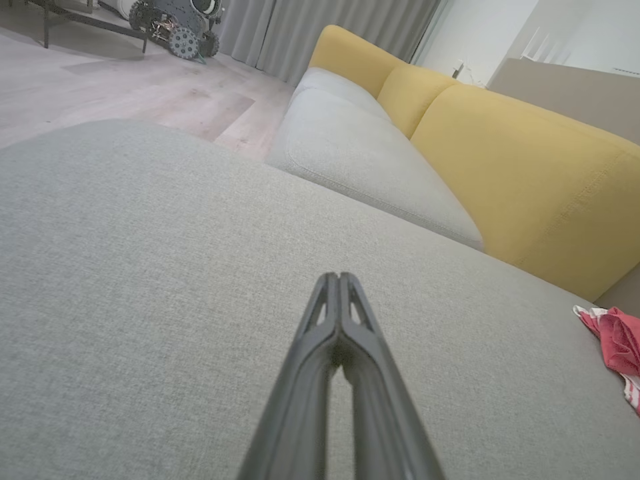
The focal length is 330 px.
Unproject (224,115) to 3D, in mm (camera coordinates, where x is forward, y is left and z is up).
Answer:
(1793, 509, 664)

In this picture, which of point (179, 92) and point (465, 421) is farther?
point (179, 92)

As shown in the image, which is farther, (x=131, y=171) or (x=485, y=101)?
(x=485, y=101)

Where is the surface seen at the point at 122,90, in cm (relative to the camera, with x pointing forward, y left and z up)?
(149.9, 88.1, 66.8)

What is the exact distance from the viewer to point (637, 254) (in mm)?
717

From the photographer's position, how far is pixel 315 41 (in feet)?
10.866

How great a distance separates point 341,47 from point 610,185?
8.019 feet

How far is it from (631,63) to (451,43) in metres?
1.461

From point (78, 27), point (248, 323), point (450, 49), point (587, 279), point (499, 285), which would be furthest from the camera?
point (450, 49)

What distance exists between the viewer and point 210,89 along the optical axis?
6.870ft

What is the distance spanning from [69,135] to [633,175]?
96.7cm

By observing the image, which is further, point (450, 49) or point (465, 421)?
point (450, 49)

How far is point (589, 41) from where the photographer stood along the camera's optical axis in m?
1.509

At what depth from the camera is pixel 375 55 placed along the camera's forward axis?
2.616 m

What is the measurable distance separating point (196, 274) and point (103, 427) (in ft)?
0.381

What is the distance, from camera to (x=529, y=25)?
5.289ft

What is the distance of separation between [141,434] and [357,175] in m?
0.634

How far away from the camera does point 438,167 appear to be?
4.173ft

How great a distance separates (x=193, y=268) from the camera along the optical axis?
0.260m

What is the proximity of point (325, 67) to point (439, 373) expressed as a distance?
111.70 inches

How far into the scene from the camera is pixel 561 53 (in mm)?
1657

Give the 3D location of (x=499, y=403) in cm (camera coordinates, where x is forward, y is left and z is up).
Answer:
(27.0, -15.8, -14.4)

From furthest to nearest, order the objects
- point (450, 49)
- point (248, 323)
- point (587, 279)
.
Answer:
point (450, 49) > point (587, 279) > point (248, 323)
